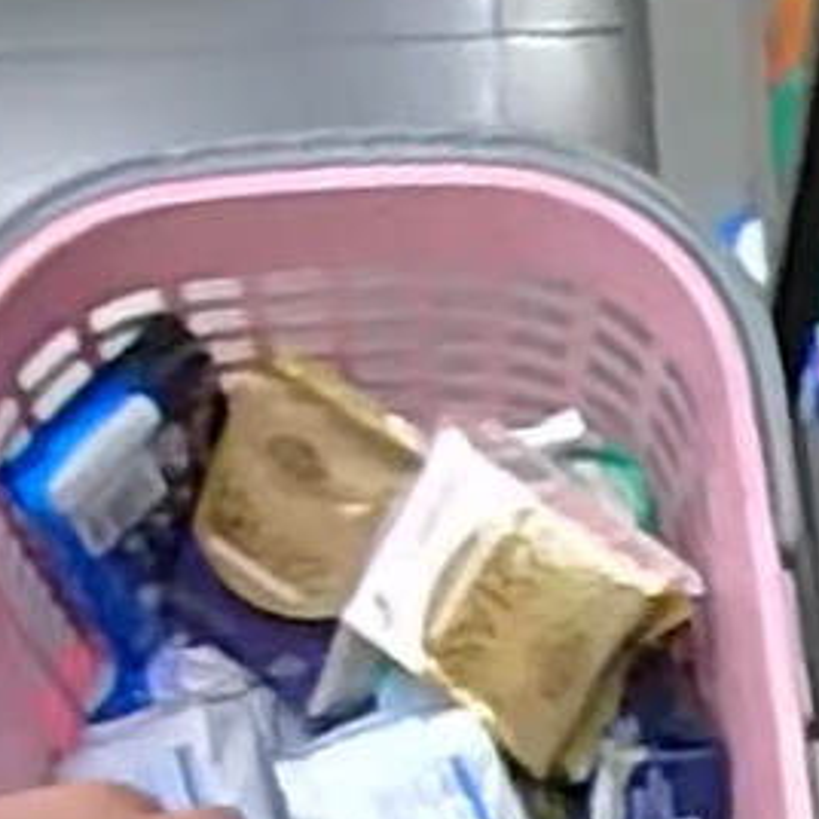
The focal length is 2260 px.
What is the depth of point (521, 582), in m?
0.84
